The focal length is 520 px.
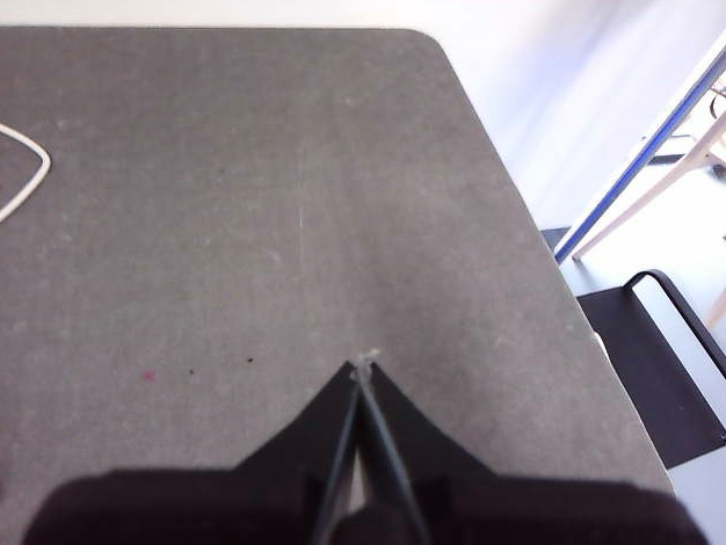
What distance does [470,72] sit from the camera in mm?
965

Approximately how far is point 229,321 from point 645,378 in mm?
875

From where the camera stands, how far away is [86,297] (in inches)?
19.59

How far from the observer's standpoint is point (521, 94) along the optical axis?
105.7 cm

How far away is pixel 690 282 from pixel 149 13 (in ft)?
5.739

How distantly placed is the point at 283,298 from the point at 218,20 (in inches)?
18.24

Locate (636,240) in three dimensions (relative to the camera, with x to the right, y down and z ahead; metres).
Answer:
(0.932, -0.109, 1.783)

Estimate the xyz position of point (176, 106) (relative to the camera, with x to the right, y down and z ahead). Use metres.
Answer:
(-0.232, -0.208, 0.657)

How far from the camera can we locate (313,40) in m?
0.788

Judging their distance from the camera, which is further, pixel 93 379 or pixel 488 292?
pixel 488 292

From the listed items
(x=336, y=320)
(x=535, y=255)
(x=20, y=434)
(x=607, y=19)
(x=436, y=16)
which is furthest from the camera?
(x=607, y=19)

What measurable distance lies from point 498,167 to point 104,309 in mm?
503

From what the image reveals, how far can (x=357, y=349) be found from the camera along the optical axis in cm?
52.0

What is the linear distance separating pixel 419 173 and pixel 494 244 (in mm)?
136

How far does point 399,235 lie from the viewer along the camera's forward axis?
0.609 metres

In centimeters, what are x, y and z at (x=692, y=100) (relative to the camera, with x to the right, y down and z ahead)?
(58.9, -30.8, 92.9)

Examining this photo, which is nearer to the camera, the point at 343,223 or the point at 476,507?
the point at 476,507

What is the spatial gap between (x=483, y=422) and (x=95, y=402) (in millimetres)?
347

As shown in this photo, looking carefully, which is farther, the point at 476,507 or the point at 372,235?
the point at 372,235

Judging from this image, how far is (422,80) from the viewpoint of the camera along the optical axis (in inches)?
30.85

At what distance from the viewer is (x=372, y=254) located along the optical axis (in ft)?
1.930

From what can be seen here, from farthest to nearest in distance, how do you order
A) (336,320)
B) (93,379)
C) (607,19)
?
1. (607,19)
2. (336,320)
3. (93,379)

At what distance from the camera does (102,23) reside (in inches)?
28.08
